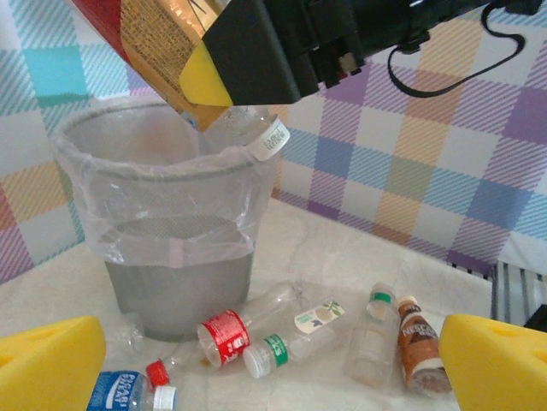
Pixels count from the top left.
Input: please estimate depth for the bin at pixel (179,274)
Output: 15.8 inches
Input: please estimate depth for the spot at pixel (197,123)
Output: 8.3 inches
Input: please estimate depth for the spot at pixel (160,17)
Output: 7.1 inches
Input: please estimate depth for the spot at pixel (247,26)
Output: 6.2 inches
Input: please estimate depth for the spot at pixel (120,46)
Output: 7.6 inches
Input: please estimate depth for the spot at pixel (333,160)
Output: 31.7 inches
